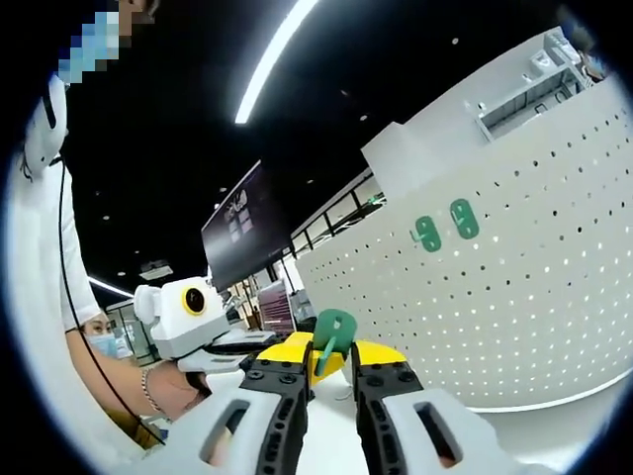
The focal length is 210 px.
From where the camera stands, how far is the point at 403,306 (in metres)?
0.288

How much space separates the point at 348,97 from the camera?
209.6 cm

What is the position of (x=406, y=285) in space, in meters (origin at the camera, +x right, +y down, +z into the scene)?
(0.110, 0.059, 0.276)

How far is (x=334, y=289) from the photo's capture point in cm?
40.8

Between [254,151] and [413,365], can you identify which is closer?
[413,365]

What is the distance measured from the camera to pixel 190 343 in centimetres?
11.6

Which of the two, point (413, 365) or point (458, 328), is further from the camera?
point (413, 365)

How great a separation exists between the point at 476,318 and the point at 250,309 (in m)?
4.689

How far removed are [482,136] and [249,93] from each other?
247.2 cm

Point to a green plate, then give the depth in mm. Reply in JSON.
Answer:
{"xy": [332, 331], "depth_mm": 104}

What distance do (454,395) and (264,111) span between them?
2581 mm

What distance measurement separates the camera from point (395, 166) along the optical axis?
2.618m

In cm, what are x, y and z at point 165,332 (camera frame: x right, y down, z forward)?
(-11.4, 6.3, 10.4)

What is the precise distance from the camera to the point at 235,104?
1.611m

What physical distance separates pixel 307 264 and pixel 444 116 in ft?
8.911

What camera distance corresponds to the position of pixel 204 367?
99 mm

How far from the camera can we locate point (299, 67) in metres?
1.514

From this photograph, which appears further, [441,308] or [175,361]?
[441,308]

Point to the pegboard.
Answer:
[533, 277]
